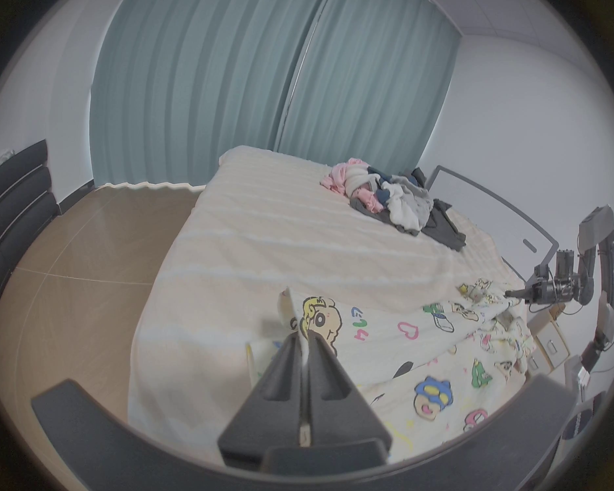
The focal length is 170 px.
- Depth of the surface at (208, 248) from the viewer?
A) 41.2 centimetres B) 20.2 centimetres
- B)
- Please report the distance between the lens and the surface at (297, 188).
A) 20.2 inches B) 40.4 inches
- A)
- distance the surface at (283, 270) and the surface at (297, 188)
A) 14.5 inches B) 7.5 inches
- A)
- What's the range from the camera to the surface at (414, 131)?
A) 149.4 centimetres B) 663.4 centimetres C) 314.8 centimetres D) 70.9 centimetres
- A)
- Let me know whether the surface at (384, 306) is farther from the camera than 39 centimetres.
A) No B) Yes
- A)
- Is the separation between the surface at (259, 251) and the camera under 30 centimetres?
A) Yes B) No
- A)
